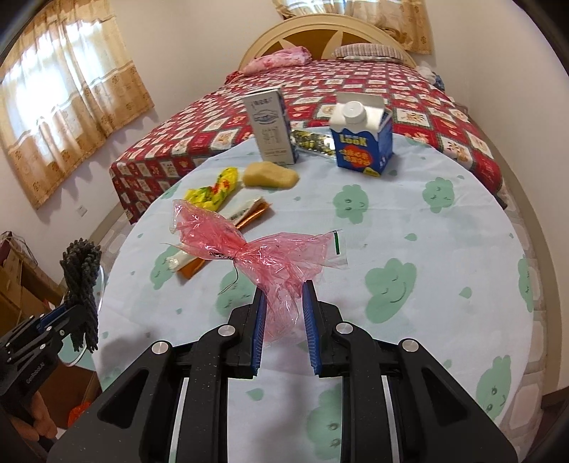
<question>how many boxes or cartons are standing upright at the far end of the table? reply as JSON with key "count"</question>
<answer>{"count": 2}</answer>
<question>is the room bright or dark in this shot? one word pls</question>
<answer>bright</answer>
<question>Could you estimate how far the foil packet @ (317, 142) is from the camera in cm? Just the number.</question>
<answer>35.1</answer>
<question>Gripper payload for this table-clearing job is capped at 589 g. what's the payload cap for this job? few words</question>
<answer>589 g max</answer>
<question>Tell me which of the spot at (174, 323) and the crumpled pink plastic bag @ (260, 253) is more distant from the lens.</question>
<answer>spot at (174, 323)</answer>
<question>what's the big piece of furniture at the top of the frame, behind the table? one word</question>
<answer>bed</answer>
